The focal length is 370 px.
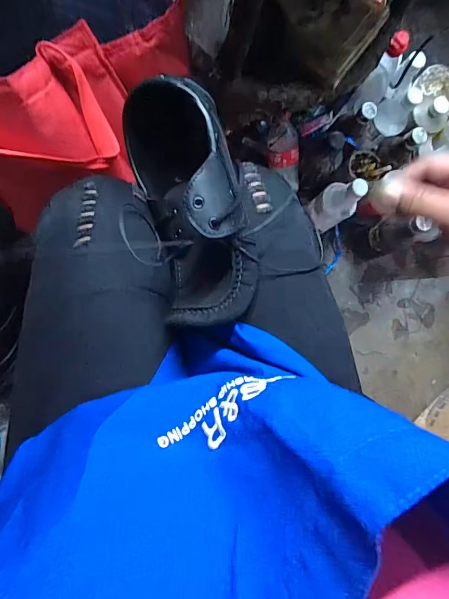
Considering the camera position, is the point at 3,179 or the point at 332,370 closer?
the point at 332,370

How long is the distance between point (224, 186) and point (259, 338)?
12.6 cm

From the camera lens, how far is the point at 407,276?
822 millimetres

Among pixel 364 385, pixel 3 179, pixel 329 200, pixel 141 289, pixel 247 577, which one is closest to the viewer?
pixel 247 577

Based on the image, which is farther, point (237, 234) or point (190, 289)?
point (190, 289)

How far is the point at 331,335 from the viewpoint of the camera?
0.356m

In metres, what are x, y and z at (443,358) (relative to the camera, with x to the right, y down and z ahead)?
(0.486, 0.131, 0.830)

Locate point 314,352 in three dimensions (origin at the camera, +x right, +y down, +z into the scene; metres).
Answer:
(0.081, 0.047, 0.336)

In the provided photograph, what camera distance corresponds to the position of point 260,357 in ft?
0.997

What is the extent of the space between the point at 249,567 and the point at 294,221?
0.899 ft

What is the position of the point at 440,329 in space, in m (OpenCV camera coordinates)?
(0.482, 0.068, 0.832)

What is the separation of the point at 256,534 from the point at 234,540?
10 mm

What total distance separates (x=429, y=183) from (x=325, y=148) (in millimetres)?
406

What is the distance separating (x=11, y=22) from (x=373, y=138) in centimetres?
63.3

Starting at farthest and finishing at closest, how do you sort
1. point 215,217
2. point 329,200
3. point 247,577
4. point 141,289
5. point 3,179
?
point 329,200, point 3,179, point 141,289, point 215,217, point 247,577

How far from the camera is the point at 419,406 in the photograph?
2.696 ft

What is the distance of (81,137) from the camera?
0.423 meters

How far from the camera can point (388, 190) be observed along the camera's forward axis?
0.303 m

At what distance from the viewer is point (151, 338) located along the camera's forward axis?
13.09 inches

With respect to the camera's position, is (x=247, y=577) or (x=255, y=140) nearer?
(x=247, y=577)

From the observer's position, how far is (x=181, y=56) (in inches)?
17.12

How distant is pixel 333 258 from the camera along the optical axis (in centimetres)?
79.9

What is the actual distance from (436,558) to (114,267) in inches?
11.06
